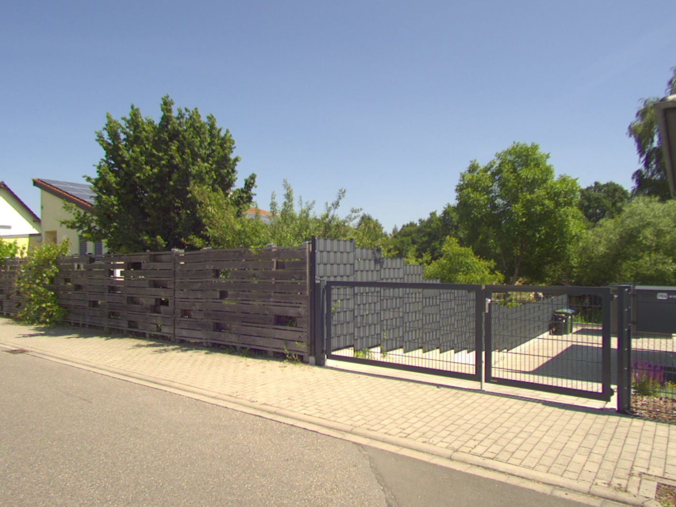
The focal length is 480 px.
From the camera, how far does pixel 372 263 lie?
30.0 feet

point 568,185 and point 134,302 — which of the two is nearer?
point 134,302

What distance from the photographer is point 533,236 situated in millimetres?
32570

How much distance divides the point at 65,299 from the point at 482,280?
2005 centimetres

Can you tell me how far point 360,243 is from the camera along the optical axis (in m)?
9.19

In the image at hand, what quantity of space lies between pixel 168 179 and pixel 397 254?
17.3ft

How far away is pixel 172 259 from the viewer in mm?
9655

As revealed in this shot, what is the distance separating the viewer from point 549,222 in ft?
111

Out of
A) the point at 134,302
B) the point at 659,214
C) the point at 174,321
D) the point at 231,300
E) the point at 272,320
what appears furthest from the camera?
the point at 659,214

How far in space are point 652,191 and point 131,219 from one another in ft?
133

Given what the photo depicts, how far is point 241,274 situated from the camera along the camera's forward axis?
8.47m

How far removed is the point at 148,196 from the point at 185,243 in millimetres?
1235

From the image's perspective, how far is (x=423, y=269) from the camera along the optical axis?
11.0m

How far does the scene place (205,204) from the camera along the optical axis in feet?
28.7

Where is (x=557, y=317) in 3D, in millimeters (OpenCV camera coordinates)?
(9884, 2823, 22395)

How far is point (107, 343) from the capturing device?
9959 mm

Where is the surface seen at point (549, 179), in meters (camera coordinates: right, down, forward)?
(13.91, -4.77, 32.90)

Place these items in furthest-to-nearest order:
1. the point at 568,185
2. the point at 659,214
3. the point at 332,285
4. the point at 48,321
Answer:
the point at 568,185 > the point at 659,214 > the point at 48,321 > the point at 332,285

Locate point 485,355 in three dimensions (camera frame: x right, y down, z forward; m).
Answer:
(4.41, 2.98, 14.70)

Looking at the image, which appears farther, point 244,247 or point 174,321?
point 174,321

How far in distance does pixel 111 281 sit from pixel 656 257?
2784cm

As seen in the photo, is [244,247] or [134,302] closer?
[244,247]

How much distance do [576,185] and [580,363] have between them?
19373 mm
